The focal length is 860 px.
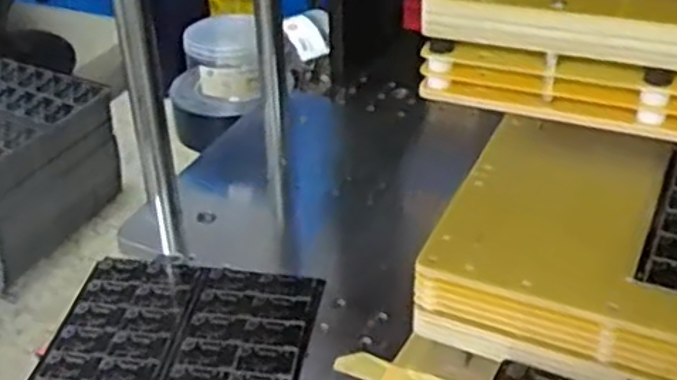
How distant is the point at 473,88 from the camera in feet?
1.347

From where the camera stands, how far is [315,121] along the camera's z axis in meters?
0.778

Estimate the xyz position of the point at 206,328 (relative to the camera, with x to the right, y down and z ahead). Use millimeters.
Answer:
(-86, 89, 550)

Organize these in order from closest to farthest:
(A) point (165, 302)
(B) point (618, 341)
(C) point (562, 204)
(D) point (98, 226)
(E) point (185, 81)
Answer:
1. (B) point (618, 341)
2. (C) point (562, 204)
3. (A) point (165, 302)
4. (D) point (98, 226)
5. (E) point (185, 81)

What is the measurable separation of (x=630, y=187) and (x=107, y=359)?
329 mm

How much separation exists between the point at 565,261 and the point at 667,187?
0.092m

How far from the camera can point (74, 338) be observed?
538mm

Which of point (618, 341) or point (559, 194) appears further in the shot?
point (559, 194)

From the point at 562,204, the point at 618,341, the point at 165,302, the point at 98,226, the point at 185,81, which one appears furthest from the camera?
the point at 185,81

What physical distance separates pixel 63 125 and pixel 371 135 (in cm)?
27.4

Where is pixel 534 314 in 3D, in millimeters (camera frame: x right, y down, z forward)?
(98, 63, 457)

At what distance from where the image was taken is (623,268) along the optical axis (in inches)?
18.29

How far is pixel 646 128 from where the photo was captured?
38.4 cm

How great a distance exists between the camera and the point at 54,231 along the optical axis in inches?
29.23

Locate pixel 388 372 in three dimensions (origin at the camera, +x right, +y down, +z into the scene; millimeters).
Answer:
(28, 108, 520)

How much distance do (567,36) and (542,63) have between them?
1.7 centimetres

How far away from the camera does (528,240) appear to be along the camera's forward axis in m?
0.486

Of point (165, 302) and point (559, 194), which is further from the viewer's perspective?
point (165, 302)

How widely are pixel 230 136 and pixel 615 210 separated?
1.145ft

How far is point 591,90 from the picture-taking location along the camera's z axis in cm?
38.8

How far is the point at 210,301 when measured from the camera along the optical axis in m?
0.572

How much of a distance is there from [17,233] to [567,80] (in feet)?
1.574
